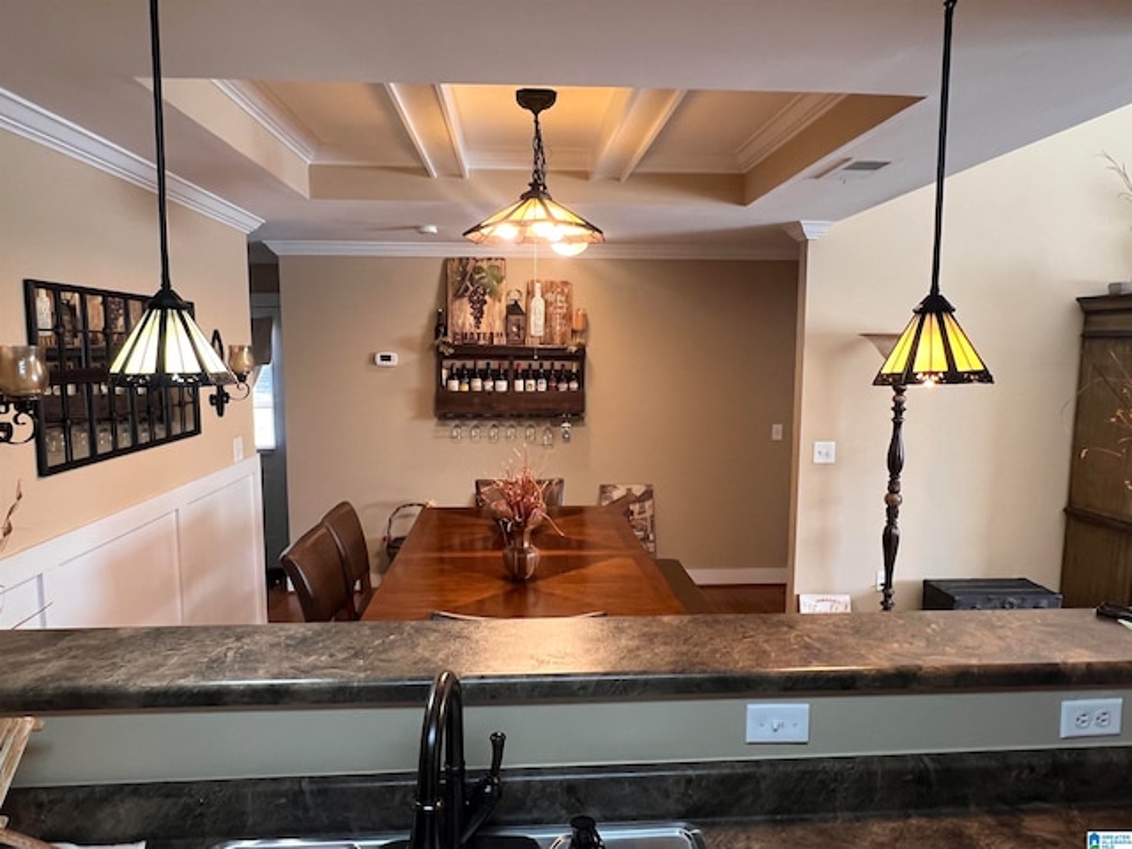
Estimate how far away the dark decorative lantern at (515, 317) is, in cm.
461.3
